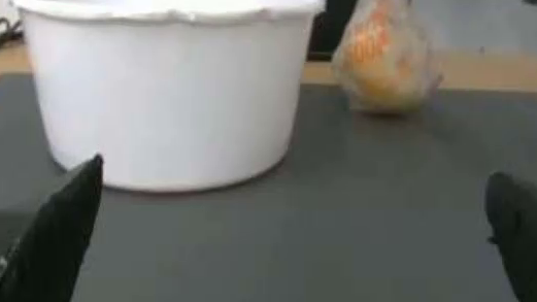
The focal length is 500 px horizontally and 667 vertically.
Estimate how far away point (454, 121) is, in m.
0.51
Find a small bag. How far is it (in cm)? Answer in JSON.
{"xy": [383, 48], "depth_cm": 46.2}
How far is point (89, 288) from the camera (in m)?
0.26
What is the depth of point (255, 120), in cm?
34.2
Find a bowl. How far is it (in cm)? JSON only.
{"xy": [168, 84], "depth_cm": 30.5}
